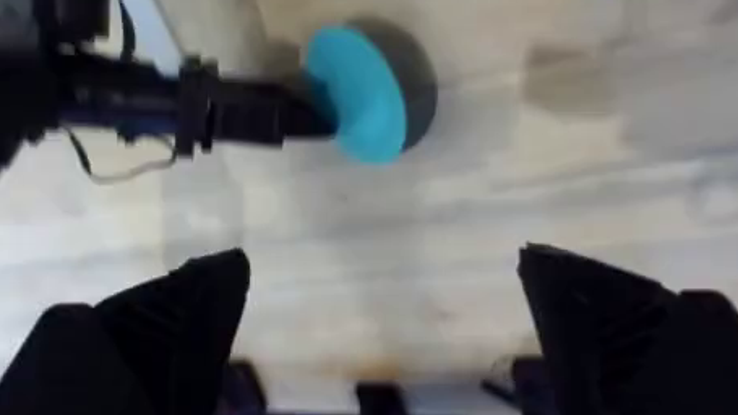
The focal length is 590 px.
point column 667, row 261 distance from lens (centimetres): 43.7
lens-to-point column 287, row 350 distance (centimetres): 62.9
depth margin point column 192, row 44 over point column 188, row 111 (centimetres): 12.6
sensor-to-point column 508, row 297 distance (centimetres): 50.1
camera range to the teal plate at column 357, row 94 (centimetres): 46.7
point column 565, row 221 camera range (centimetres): 45.9
